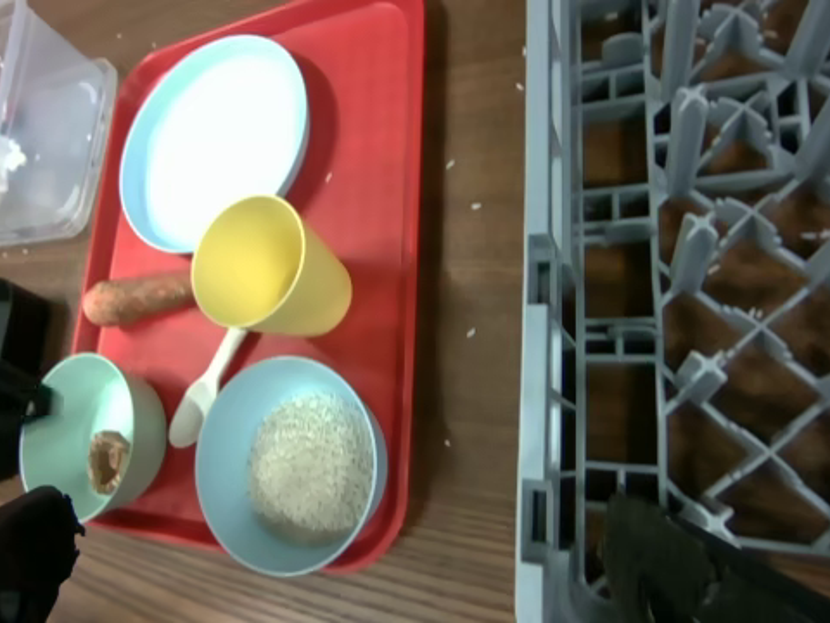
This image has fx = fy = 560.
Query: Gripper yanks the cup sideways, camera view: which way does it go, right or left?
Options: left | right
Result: right
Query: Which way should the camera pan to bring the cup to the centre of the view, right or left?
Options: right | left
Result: left
